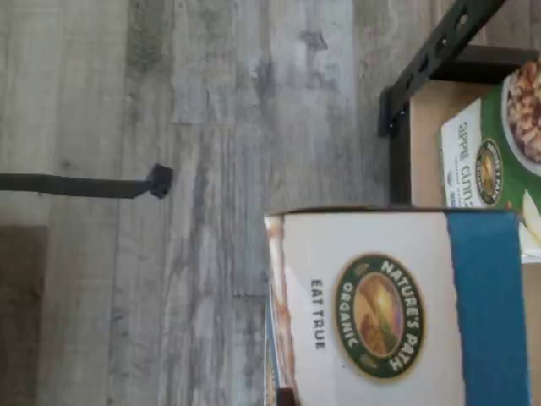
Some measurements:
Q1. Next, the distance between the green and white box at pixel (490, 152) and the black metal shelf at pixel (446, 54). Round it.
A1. around 8 cm

